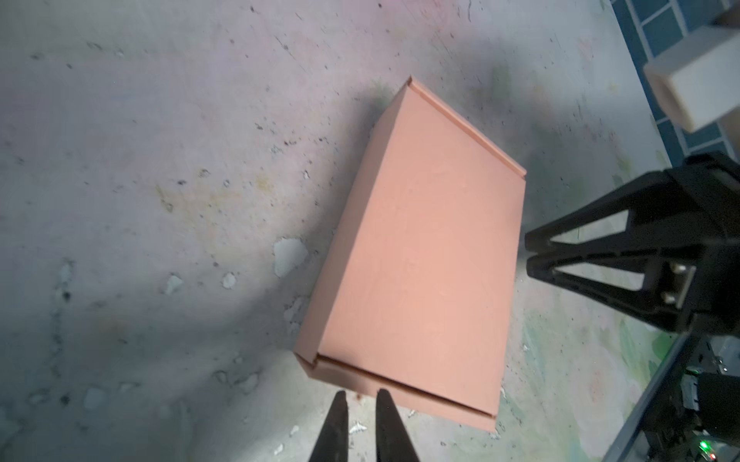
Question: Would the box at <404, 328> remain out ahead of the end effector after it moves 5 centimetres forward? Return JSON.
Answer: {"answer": false}

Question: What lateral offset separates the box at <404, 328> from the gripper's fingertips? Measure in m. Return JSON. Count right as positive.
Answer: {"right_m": 0.022}

